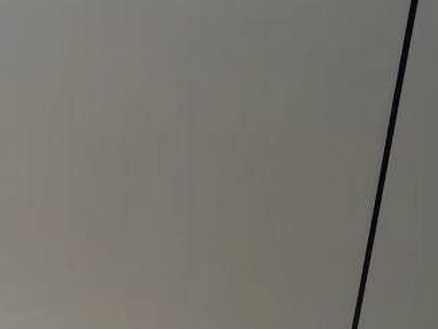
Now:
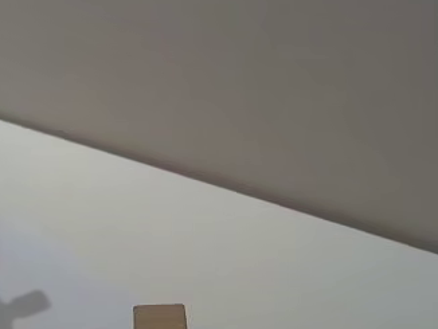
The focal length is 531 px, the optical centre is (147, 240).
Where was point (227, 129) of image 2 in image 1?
[29, 321]
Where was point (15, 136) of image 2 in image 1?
out of view
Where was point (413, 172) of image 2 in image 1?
out of view
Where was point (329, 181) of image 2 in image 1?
out of view
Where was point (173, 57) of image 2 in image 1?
out of view
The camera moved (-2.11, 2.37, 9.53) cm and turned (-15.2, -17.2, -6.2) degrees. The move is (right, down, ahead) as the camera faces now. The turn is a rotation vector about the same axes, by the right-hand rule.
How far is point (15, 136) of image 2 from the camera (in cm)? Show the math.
Same point in image 1: out of view, so can't triangulate
Estimated depth ≈ 51.9 cm
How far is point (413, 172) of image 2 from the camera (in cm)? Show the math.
Same point in image 1: out of view, so can't triangulate
Estimated depth ≈ 34.4 cm
